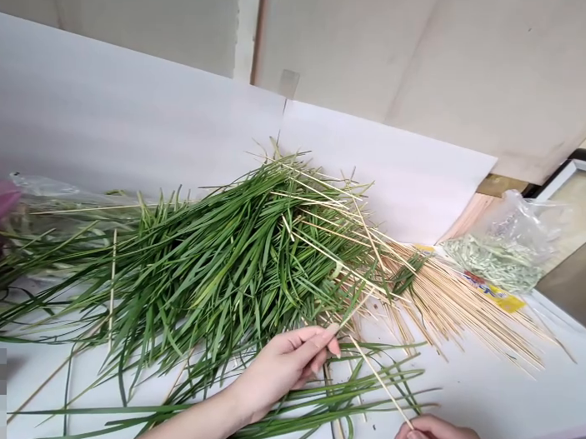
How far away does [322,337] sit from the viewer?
278 mm

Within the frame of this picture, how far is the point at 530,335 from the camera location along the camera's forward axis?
1.328ft

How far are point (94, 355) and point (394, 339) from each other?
0.372 m

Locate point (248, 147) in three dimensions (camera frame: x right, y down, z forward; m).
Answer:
(-0.074, -0.175, 0.550)

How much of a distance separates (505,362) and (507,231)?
381 millimetres

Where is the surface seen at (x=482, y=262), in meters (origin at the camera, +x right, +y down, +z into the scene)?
(0.486, 0.146, 0.585)

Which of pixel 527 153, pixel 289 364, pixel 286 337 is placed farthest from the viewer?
pixel 527 153

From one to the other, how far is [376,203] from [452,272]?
30.5 centimetres

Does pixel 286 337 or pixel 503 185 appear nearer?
pixel 286 337

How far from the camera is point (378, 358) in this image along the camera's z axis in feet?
1.093

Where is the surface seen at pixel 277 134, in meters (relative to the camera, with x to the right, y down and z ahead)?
(-0.023, -0.218, 0.567)

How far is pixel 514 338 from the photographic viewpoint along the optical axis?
393mm

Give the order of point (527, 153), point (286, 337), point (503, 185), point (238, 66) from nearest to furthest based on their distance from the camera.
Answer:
1. point (286, 337)
2. point (238, 66)
3. point (527, 153)
4. point (503, 185)

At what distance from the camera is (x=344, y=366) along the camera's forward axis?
12.66 inches

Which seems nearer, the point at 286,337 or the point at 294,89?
the point at 286,337

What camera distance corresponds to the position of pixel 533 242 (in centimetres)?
51.2

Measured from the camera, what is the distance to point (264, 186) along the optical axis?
0.464 meters

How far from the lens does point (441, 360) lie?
1.118 feet

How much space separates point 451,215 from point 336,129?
0.434 m

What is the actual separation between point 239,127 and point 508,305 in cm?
74.5

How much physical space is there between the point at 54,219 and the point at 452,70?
75.9cm

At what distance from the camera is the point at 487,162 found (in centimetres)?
59.3
